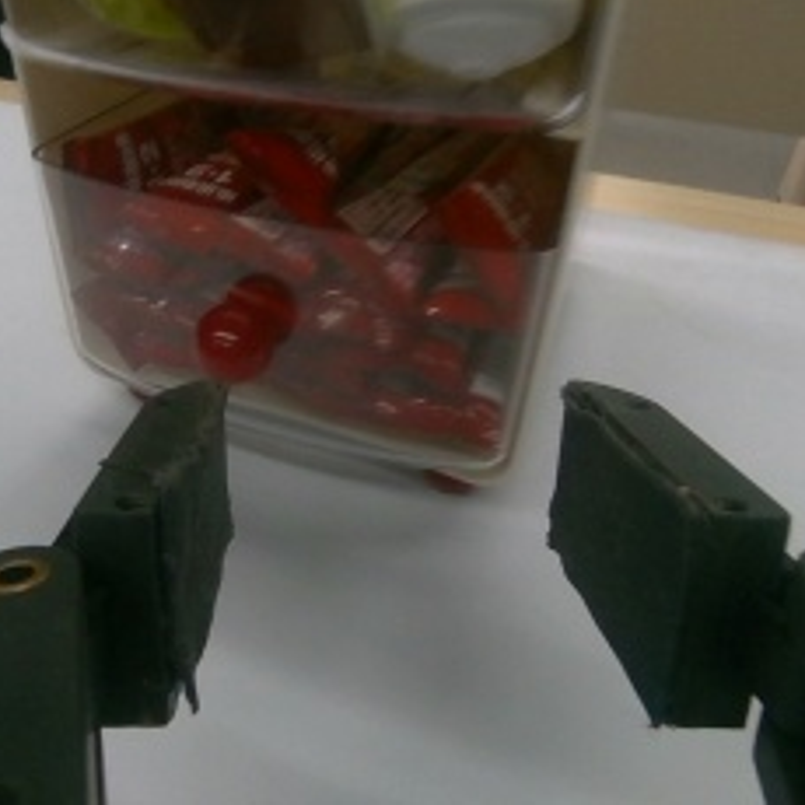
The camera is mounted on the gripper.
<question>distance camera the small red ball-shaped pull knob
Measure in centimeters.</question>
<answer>The small red ball-shaped pull knob sits about 16 cm away.</answer>
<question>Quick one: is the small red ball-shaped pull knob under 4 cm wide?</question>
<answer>yes</answer>
